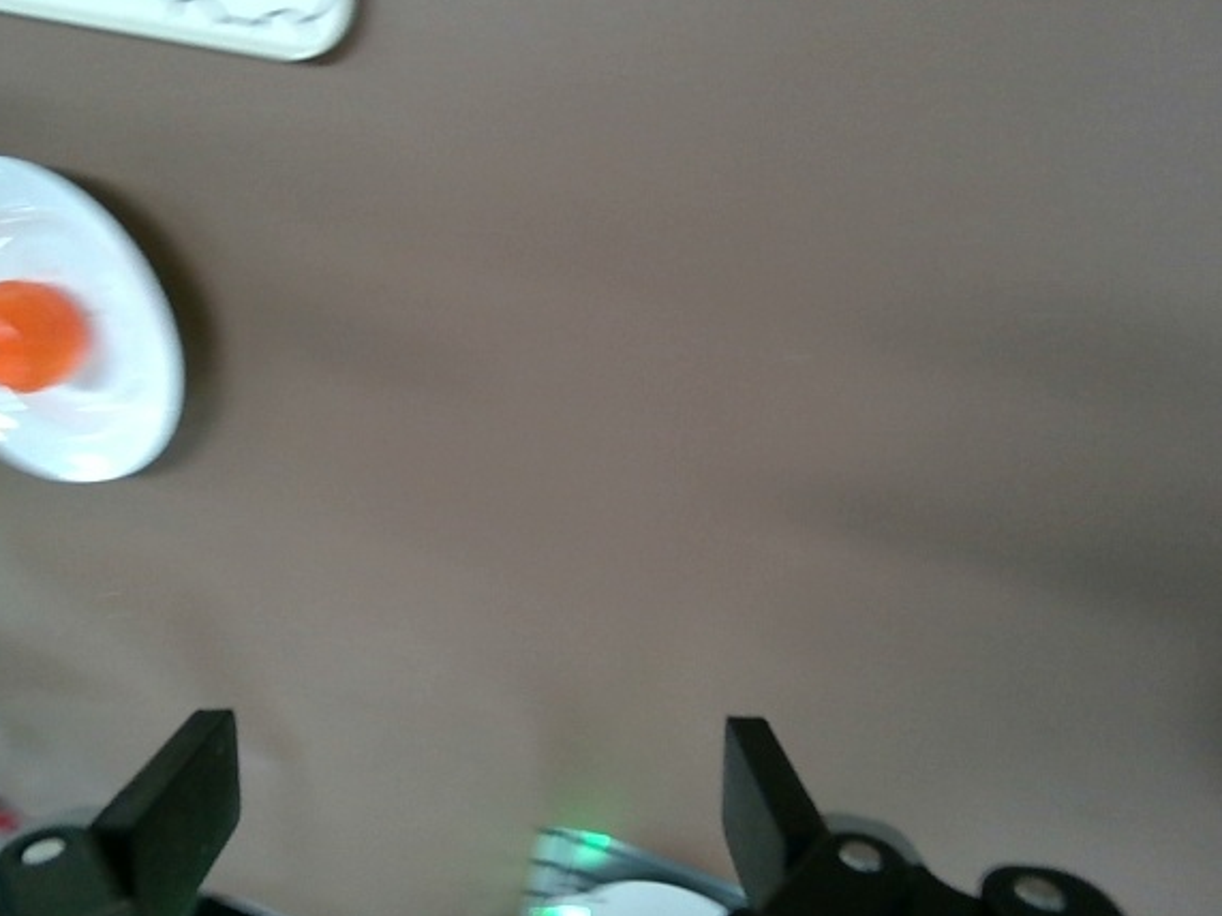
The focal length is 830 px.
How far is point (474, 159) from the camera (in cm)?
45.4
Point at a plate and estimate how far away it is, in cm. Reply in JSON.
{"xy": [114, 414], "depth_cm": 58.1}
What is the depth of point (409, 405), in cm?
52.8
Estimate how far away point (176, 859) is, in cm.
12.5
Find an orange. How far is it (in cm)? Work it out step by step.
Location: (22, 337)
Opposite edges: (24, 281), (24, 392)
Apparent size = 392 - 281 = 111 px
Real size ~ 7.3 cm
Depth = focal length * real size / apparent size = 830 * 7.3 / 111 = 54.6 cm
